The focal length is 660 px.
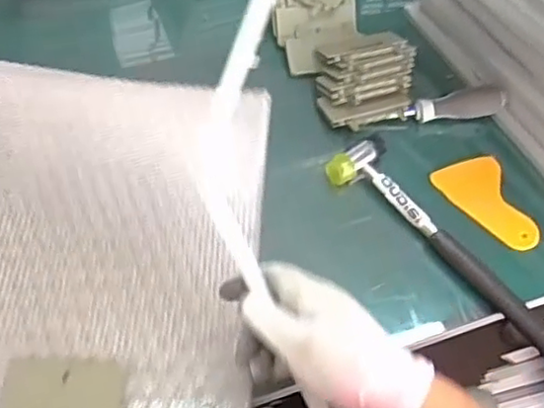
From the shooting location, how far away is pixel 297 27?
2.277 feet

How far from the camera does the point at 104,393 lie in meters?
0.485

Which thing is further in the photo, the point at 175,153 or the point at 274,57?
the point at 274,57

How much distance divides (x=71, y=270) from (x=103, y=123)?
0.166 m

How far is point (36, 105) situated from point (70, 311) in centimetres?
22.4

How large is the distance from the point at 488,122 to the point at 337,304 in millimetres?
345

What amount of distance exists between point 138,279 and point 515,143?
39.1 centimetres

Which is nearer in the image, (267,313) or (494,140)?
(267,313)

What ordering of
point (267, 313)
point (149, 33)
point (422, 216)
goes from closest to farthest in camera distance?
point (267, 313)
point (422, 216)
point (149, 33)

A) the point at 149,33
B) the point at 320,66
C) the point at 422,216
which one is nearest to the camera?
the point at 422,216

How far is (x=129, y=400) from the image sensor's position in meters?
0.487

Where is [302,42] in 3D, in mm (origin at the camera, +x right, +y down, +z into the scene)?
(31, -165, 680)

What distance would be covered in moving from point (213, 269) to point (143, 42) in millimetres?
691

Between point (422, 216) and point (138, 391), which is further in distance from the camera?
point (422, 216)

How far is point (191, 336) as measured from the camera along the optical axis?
52.2cm

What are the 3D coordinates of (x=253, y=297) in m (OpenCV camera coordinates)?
(-0.013, 0.065, 0.458)

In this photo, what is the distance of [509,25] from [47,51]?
0.496m

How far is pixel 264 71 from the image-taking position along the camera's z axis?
2.215ft

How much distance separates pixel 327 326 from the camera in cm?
41.5

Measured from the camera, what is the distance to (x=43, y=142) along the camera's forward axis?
621mm

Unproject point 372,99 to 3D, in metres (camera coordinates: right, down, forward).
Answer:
(0.096, -0.100, 0.638)

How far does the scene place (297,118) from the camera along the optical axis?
2.175 ft

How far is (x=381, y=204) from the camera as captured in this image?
2.000 feet
